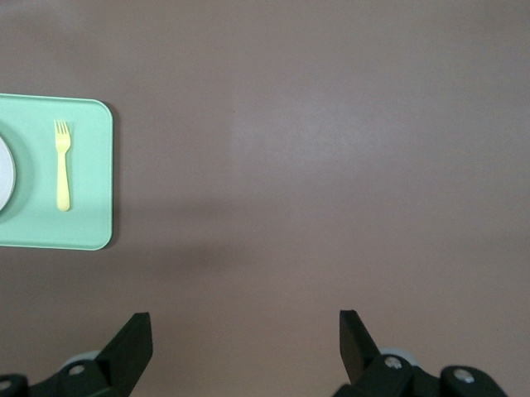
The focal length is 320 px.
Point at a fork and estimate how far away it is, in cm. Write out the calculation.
Position in the image: (63, 165)
Opposite edges: (62, 121), (62, 211)
Size in pixels = 211 - 121 = 90 px
Real size ≈ 15.9 cm
Distance = focal length * real size / size in pixels = 320 * 15.9 / 90 = 56.5 cm
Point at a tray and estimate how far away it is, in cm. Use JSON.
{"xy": [92, 165], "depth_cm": 56.3}
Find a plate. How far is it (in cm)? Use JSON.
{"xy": [4, 174], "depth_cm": 55.9}
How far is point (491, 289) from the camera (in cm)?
60.2
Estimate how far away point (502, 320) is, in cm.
60.9
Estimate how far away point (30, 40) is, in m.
0.541
